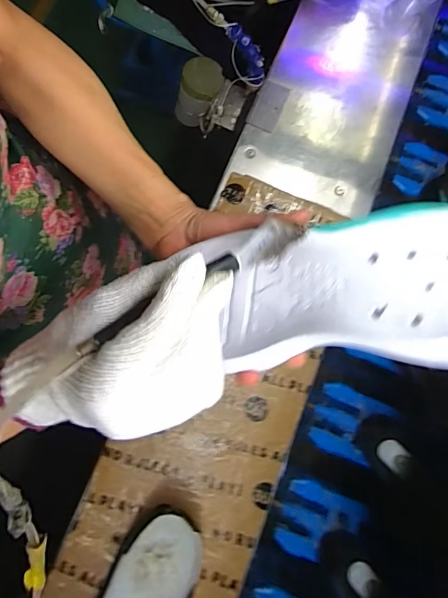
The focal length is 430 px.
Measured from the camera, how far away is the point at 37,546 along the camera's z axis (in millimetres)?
437

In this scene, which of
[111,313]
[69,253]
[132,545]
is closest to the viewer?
[111,313]

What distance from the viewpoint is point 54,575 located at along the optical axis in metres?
0.63

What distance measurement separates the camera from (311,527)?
695mm

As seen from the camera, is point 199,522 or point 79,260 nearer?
point 79,260

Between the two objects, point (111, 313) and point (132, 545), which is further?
point (132, 545)

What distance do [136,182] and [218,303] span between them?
0.14 meters

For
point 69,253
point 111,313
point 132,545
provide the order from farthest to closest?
1. point 132,545
2. point 69,253
3. point 111,313

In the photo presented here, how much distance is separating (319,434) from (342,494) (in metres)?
0.08

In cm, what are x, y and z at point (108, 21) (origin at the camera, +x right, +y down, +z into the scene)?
(-25.8, -62.3, 81.4)

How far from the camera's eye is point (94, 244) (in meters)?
0.44

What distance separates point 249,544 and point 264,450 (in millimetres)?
110

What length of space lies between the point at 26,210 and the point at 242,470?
0.47m

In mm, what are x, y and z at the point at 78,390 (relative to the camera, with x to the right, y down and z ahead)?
(-76, 42, 235)

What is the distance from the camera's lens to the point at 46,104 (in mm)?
317

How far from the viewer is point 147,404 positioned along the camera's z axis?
254 mm

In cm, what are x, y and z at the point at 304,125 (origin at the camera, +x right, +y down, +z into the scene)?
(12.9, -28.5, 64.1)

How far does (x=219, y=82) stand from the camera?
2.101 ft

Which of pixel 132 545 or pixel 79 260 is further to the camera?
pixel 132 545

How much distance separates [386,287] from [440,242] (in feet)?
0.14

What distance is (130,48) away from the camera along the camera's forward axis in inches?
41.23

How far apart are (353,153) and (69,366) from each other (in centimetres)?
57.6

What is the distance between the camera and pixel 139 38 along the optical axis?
1019 mm
